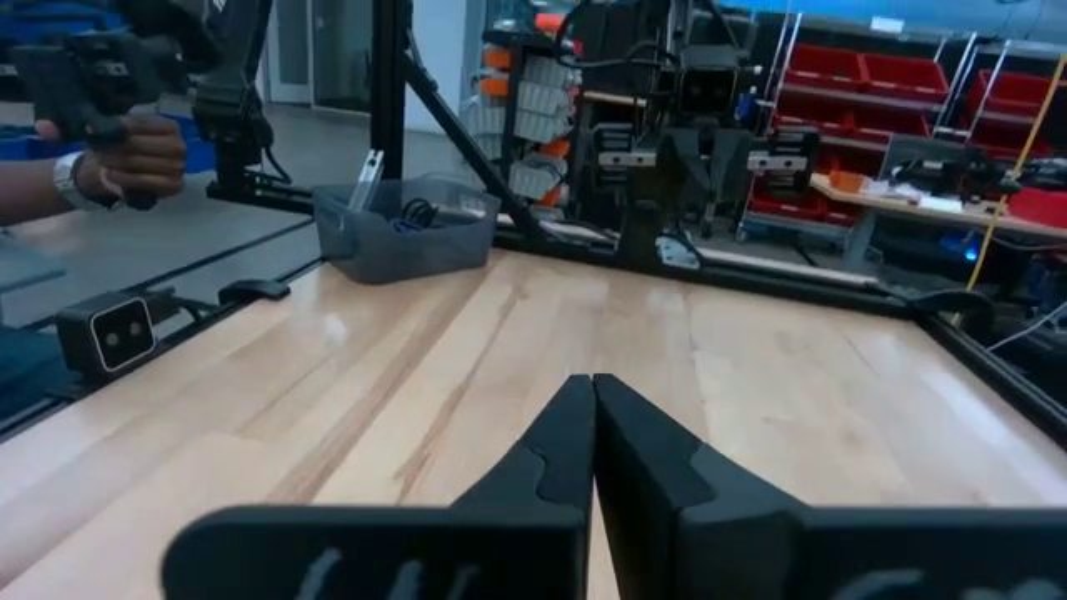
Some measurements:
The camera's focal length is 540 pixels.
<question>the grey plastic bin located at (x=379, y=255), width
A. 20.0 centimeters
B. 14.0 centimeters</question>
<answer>A</answer>
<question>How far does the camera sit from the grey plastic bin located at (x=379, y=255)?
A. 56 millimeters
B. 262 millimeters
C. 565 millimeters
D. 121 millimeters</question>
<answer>C</answer>
